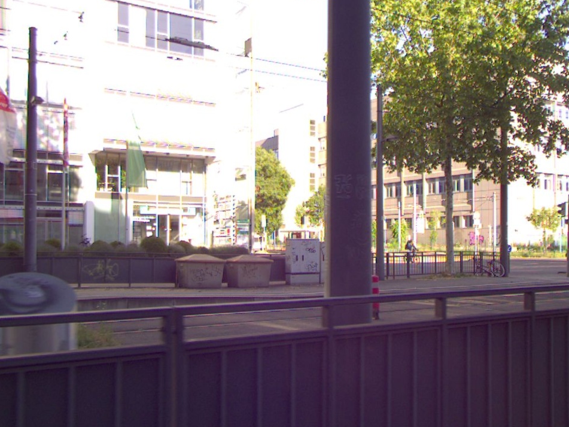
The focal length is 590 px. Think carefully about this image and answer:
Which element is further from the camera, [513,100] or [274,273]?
[513,100]

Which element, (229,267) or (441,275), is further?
(441,275)

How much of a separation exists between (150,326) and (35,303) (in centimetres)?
283

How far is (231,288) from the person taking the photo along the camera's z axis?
14.7m

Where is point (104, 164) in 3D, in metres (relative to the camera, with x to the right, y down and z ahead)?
(-12.44, -3.24, 40.54)

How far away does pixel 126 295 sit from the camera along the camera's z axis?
12157 mm

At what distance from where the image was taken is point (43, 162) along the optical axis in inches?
1515

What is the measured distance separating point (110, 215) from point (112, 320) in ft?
104

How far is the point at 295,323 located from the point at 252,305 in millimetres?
2863

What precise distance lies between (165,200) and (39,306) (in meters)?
32.5

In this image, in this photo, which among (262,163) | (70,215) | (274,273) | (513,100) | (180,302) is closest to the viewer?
(180,302)

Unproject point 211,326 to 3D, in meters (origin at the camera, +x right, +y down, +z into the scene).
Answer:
(-1.22, 1.82, 9.81)

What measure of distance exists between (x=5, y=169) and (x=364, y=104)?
45.7m

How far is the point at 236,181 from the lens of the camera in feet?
167

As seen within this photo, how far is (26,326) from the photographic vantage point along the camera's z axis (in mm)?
8956

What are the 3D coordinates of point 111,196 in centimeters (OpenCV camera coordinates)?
(-1206, -114, 4084)

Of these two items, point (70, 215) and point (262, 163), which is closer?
point (70, 215)

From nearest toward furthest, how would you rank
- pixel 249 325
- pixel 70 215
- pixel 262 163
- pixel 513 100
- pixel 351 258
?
pixel 351 258
pixel 249 325
pixel 513 100
pixel 70 215
pixel 262 163

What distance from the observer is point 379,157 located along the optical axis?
2542 centimetres

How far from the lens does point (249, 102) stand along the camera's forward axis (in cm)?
4967

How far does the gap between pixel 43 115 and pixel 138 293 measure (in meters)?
30.0

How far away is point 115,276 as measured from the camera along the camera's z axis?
16.8 meters

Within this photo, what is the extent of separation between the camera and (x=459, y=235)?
7842 cm
